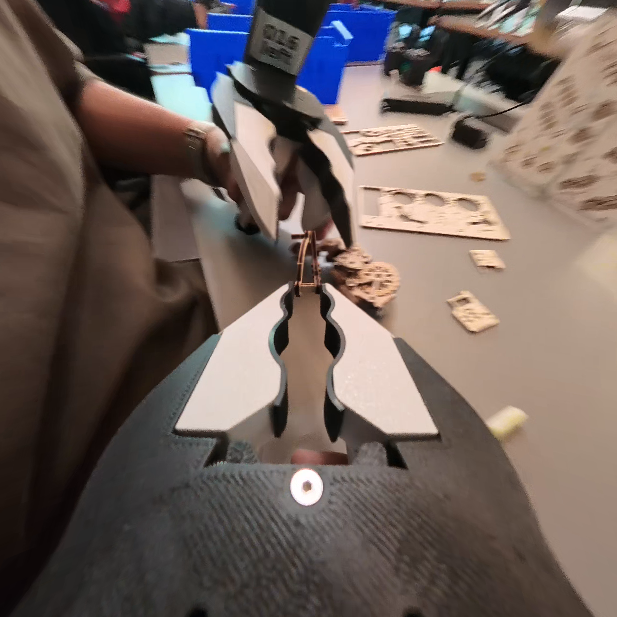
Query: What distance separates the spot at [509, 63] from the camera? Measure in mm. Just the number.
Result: 1600
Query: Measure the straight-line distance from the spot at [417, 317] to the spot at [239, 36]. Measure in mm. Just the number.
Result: 554
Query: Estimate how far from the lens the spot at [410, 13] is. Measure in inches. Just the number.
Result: 77
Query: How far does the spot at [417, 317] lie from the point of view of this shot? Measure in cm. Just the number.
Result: 22
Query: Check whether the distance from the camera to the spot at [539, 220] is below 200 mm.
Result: No.
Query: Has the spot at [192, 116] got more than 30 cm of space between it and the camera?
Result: Yes.
